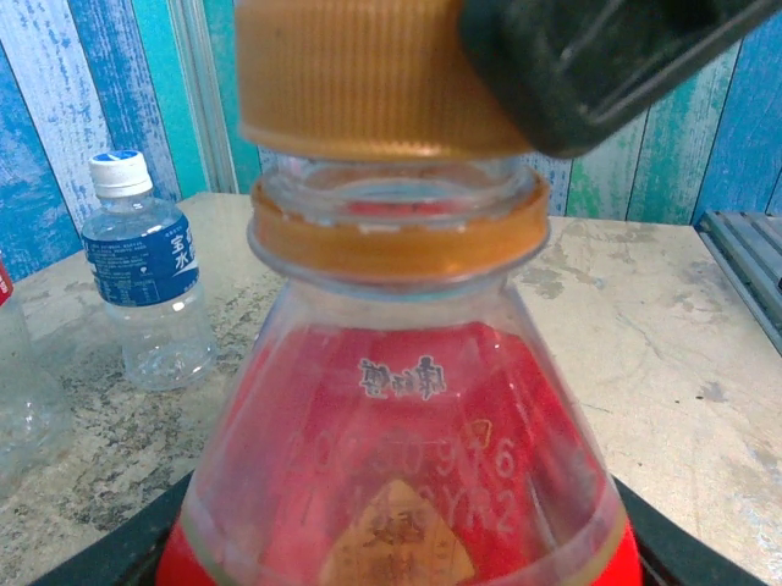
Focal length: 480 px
The depth at the shorter blue-label bottle is 28.4 centimetres.
At full length, the shorter blue-label bottle measures close to 16.2 centimetres.
